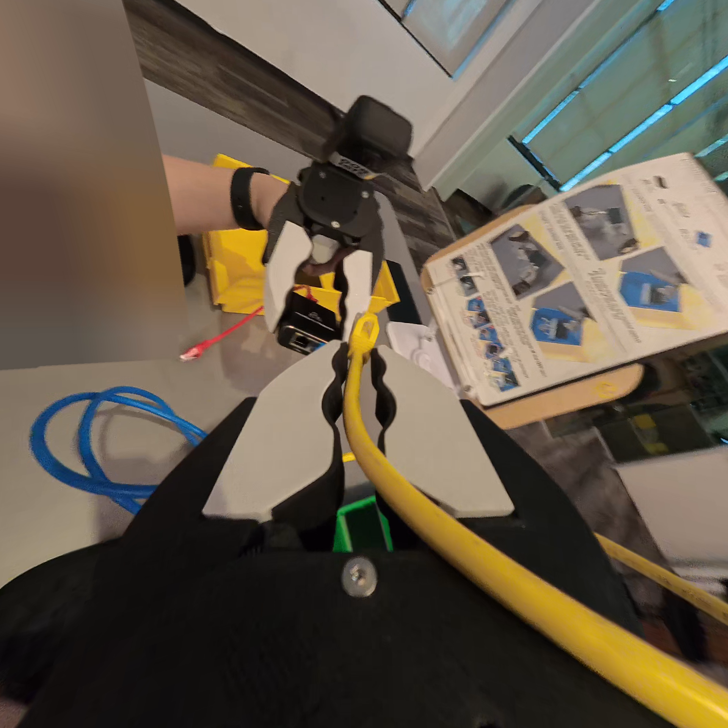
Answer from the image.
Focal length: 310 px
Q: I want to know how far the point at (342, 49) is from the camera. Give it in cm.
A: 233.7 cm.
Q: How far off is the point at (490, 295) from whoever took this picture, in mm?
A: 521 mm.
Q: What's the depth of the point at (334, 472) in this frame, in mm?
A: 73 mm.
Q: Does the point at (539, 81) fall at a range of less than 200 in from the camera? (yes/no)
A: Yes.
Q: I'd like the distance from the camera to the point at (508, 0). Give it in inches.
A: 94.3 in.
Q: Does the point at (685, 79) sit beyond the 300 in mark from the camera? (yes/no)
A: No.
